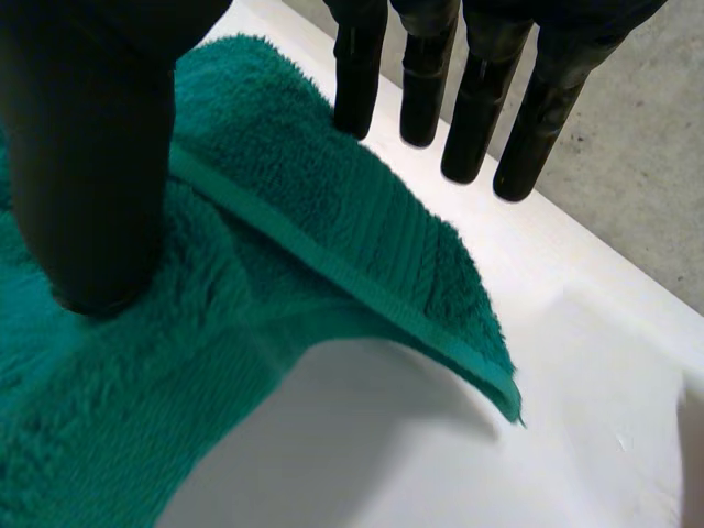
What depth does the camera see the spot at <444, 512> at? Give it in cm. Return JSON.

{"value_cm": 14.0}

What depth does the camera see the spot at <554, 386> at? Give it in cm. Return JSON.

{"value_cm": 22.2}

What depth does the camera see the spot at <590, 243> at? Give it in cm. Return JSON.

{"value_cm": 48.2}

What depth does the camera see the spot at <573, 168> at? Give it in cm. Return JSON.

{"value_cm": 53.0}

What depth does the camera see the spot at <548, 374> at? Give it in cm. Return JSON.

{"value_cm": 22.8}

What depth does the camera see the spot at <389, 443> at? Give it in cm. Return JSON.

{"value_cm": 15.0}

